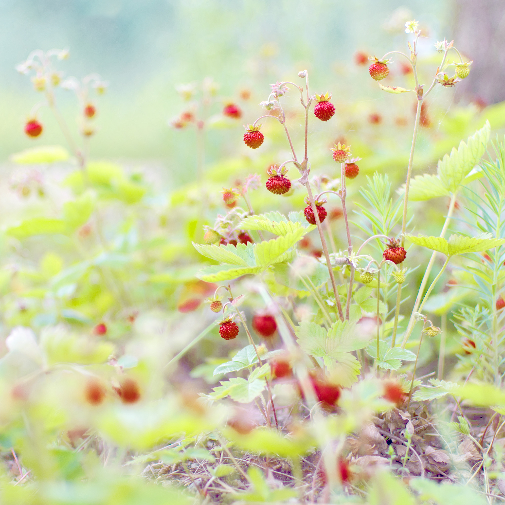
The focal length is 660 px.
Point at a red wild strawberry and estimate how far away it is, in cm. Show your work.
Position in the image: (325, 391)
Edges: (310, 375), (336, 402)
Apparent span = √((336 - 310)² + (402 - 375)²) = 37 px
Physical span ≈ 1.7 cm
Distance from the camera = focal length · physical span / apparent span = 660 · 1.7 / 37 = 30.3 cm
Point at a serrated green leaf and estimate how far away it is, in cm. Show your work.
Position in the image: (463, 159)
Edges: (442, 184), (489, 125)
Apparent span = √((489 - 442)² + (184 - 125)²) = 75 px
Physical span ≈ 3.7 cm
Distance from the camera = focal length · physical span / apparent span = 660 · 3.7 / 75 = 32.6 cm
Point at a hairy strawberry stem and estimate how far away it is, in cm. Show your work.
Position in the image: (427, 274)
Edges: (401, 347), (456, 191)
Apparent span = √((456 - 401)² + (347 - 191)²) = 165 px
Physical span ≈ 8.3 cm
Distance from the camera = focal length · physical span / apparent span = 660 · 8.3 / 165 = 33.2 cm
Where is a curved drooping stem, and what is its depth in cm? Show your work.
Position in the image: (349, 239)
Edges: (343, 163), (347, 317)
Apparent span = √((347 - 343)² + (317 - 163)²) = 154 px
Physical span ≈ 7.5 cm
Distance from the camera = focal length · physical span / apparent span = 660 · 7.5 / 154 = 32.1 cm
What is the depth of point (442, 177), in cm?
32.9
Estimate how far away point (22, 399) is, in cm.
23.4
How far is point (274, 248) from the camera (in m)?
0.30
